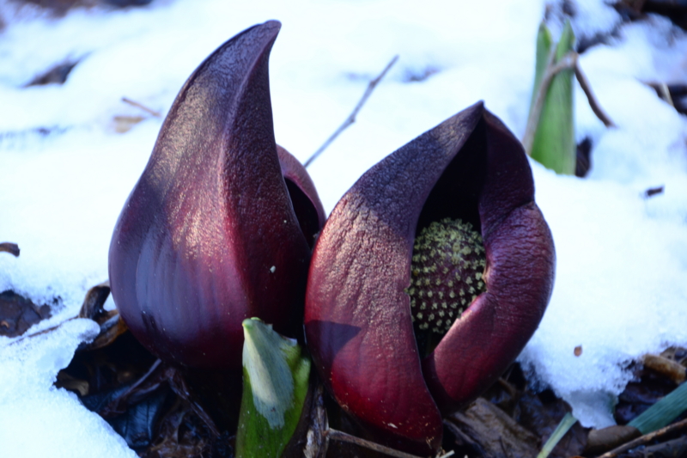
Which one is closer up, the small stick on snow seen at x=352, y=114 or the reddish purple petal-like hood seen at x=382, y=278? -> The reddish purple petal-like hood.
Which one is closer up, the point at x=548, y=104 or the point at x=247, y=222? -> The point at x=247, y=222.
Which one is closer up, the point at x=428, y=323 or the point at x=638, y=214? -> The point at x=428, y=323.
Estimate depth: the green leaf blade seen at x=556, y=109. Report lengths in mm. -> ~350 mm.
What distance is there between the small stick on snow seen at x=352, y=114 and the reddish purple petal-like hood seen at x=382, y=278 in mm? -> ~148 mm.
